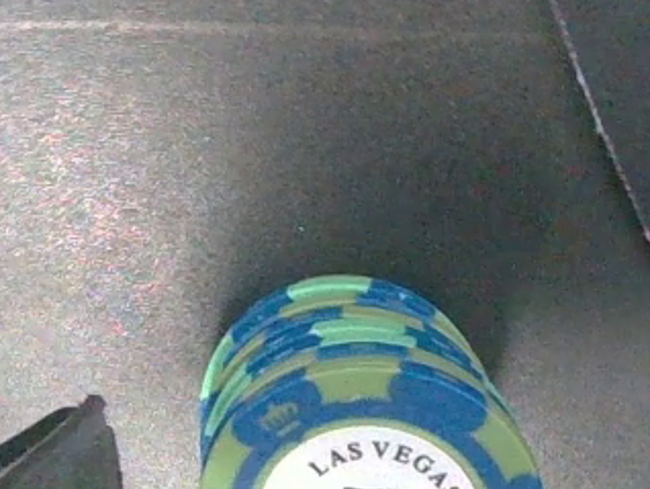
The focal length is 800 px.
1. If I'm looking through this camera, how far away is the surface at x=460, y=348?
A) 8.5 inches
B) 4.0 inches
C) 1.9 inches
B)
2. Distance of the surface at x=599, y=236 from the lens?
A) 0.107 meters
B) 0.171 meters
A)
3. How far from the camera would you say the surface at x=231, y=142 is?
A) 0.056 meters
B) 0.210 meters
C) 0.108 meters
C)
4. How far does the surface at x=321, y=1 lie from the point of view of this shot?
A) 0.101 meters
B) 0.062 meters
A)
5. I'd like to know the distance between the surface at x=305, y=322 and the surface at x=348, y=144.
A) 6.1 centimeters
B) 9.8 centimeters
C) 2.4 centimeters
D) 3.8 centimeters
C)
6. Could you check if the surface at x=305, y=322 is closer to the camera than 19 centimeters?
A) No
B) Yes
B)
